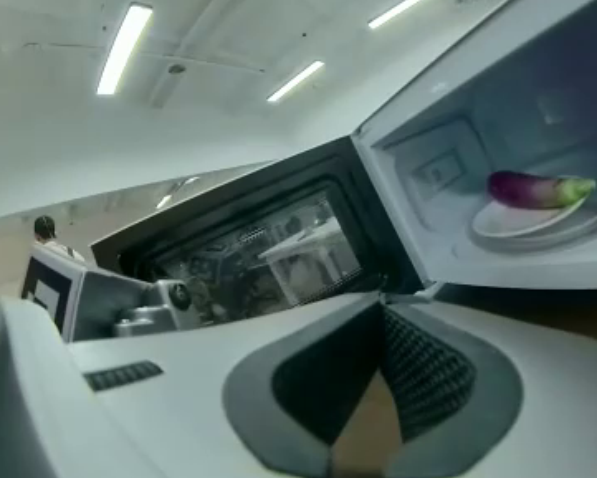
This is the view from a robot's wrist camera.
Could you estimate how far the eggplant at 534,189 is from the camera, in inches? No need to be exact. 7 in
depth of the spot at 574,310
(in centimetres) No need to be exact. 14 cm
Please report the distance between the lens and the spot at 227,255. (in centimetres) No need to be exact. 30 cm
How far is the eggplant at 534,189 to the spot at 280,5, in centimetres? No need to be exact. 360 cm
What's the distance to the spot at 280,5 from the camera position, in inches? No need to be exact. 93 in
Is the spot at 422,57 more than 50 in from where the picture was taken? yep
